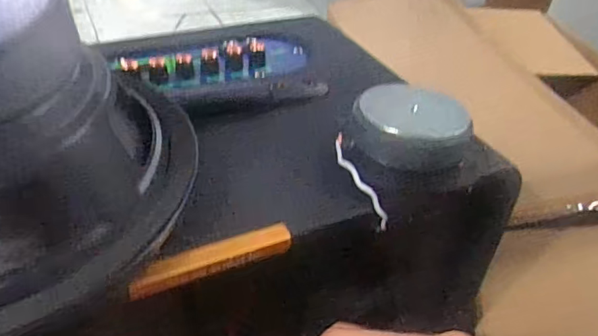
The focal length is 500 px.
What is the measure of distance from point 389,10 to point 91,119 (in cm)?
68.0

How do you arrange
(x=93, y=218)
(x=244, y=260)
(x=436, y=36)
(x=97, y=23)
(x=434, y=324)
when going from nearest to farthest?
(x=93, y=218)
(x=244, y=260)
(x=434, y=324)
(x=436, y=36)
(x=97, y=23)

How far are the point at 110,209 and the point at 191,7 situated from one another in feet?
5.27

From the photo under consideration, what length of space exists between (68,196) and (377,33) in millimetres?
705

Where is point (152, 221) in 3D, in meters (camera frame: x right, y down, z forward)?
(-0.069, 0.025, 0.237)

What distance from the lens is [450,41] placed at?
780mm

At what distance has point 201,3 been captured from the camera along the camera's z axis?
5.651ft

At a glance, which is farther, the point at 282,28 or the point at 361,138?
the point at 282,28

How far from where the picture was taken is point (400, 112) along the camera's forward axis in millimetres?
289

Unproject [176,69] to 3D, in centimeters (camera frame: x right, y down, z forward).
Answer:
(-9.3, -7.5, 38.3)

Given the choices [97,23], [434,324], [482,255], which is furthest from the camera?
[97,23]

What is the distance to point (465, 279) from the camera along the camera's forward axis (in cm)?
39.6

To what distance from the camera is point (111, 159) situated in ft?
0.75

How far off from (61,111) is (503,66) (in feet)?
2.11

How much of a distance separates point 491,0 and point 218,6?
94.3 centimetres

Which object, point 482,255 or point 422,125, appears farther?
point 482,255

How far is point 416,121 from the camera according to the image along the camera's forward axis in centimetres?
28.5

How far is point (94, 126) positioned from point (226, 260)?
8.8 centimetres

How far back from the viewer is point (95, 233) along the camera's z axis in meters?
0.22

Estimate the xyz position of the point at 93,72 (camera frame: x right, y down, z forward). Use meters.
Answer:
(-0.097, -0.045, 0.236)

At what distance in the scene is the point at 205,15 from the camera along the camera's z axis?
1668 millimetres

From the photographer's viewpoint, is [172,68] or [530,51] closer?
[172,68]

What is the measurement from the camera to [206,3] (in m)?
1.73
